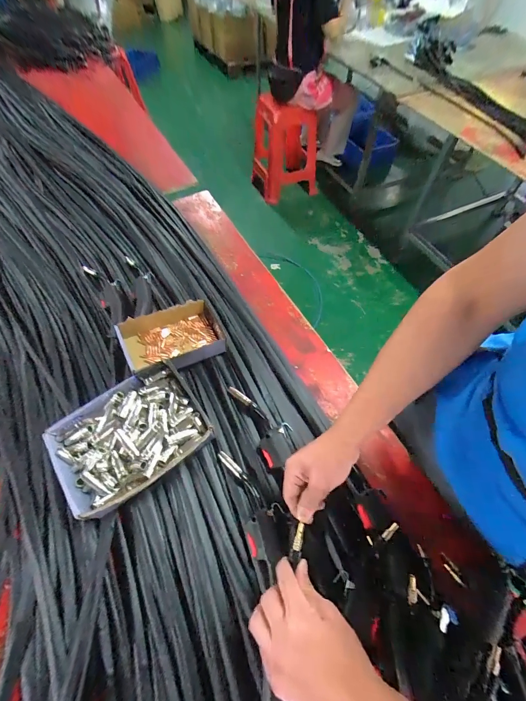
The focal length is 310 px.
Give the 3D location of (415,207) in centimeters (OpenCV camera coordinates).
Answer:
(109.8, -103.4, 220.2)

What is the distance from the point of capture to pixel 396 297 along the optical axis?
183.0cm

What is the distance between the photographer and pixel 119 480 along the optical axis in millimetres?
504

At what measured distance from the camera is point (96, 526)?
53.5cm

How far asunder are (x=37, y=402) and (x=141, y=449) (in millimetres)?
289

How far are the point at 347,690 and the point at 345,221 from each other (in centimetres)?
235.5

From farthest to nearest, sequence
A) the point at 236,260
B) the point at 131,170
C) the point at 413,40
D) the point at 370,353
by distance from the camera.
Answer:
the point at 413,40 → the point at 370,353 → the point at 131,170 → the point at 236,260

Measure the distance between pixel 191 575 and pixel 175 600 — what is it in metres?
0.039

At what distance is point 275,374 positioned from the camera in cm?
69.4

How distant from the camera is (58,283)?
2.723 feet

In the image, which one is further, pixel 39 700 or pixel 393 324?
pixel 393 324

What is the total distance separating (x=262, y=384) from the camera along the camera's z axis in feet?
2.174

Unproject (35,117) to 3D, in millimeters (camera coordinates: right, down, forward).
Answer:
(-1026, -1055, 1379)

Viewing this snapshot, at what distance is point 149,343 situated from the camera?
67.1cm

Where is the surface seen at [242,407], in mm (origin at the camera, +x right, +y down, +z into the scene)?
(-42, 117, 630)

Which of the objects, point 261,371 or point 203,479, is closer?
point 203,479

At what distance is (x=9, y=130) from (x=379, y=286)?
1.952 meters

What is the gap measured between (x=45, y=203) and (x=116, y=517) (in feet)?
3.391

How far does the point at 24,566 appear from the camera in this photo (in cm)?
51.8

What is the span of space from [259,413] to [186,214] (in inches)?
29.78

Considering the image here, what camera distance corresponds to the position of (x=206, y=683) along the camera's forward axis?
43.6 centimetres

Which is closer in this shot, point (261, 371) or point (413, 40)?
point (261, 371)

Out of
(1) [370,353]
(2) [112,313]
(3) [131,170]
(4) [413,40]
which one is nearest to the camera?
(2) [112,313]
